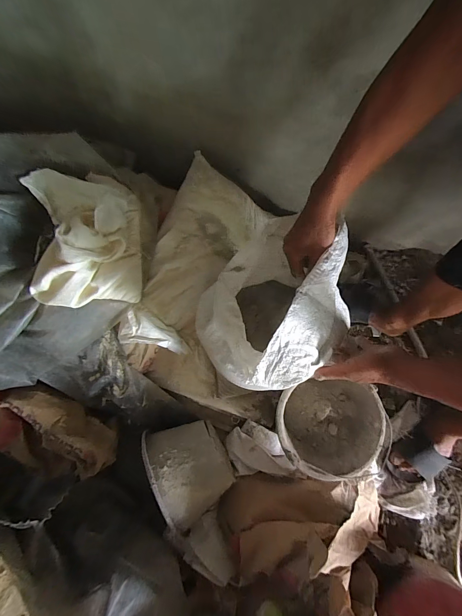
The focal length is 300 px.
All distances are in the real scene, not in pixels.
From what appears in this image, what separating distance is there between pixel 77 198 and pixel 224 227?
351 millimetres

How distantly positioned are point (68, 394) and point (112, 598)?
47.8 cm

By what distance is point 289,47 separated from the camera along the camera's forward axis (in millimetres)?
528

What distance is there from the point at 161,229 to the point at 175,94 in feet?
0.970

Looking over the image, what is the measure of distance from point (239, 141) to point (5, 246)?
2.034 feet

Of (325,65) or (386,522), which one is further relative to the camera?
(386,522)

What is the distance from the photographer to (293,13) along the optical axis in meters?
0.483

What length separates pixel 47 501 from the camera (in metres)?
0.715

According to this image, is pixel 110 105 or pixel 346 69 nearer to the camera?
pixel 346 69

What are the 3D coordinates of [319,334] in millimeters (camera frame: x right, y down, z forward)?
(139, 41, 471)

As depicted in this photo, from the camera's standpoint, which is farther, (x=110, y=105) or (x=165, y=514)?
(x=110, y=105)

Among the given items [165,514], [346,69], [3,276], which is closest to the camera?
[346,69]

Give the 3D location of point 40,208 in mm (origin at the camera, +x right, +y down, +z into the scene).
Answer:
(-475, -248, 742)

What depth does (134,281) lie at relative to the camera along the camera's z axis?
71.5cm

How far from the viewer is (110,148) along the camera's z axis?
0.777 metres

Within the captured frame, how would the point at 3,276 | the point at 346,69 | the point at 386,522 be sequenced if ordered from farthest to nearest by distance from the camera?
the point at 386,522, the point at 3,276, the point at 346,69

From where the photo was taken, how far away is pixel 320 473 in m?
0.673

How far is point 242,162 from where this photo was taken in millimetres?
819

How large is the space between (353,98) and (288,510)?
0.912 meters

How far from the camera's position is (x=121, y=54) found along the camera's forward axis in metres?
0.621

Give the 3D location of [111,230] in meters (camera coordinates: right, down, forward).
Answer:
(-0.261, -0.170, 0.649)

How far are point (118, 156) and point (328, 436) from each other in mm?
919

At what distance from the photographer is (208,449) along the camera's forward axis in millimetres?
707
